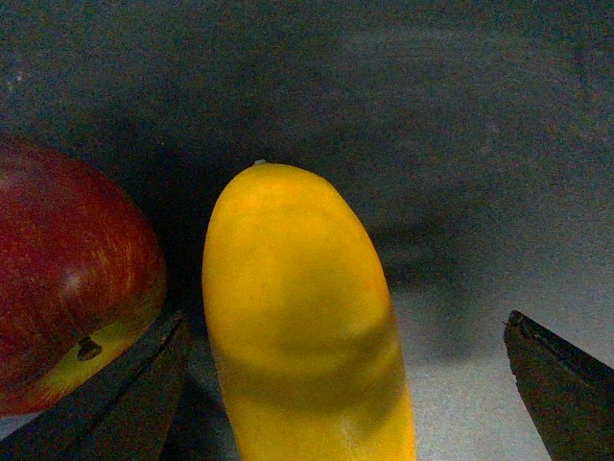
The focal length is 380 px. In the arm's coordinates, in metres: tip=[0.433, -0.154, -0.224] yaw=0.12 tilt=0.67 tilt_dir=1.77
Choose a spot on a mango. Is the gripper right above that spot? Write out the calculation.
Mango: pixel (289, 279)
Spot straight below the gripper: (337, 320)
Gap right in the picture: about -0.012 m
Gap up in the picture: about 0.010 m
Picture right, in the arm's axes = (cos(yaw), sin(yaw)) = (cos(0.12), sin(0.12)) = (0.993, 0.120)
Picture up, in the arm's axes = (-sin(yaw), cos(yaw)) = (-0.120, 0.993)
Move = gap right * picture right + gap up * picture up = -0.012 * (0.993, 0.120) + 0.010 * (-0.120, 0.993) = (-0.013, 0.008) m
New position = tip + move = (0.433, -0.154) + (-0.013, 0.008) = (0.420, -0.146) m
Distance to move = sqrt((-0.013)^2 + 0.008^2) = 0.015 m
Lined up (within 0.02 m)? 0.015 < 0.02, so yes
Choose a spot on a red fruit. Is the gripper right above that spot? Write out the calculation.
Red fruit: pixel (67, 279)
Spot straight below the gripper: (337, 320)
Gap right in the picture: about -0.066 m
Gap up in the picture: about 0.009 m
Picture right, in the arm's axes = (cos(yaw), sin(yaw)) = (cos(0.12), sin(0.12)) = (0.993, 0.120)
Picture up, in the arm's axes = (-sin(yaw), cos(yaw)) = (-0.120, 0.993)
Move = gap right * picture right + gap up * picture up = -0.066 * (0.993, 0.120) + 0.009 * (-0.120, 0.993) = (-0.067, 0.001) m
New position = tip + move = (0.433, -0.154) + (-0.067, 0.001) = (0.366, -0.153) m
Distance to move = sqrt((-0.067)^2 + 0.001^2) = 0.067 m
Lined up (within 0.02 m)? 0.067 >= 0.02, so no
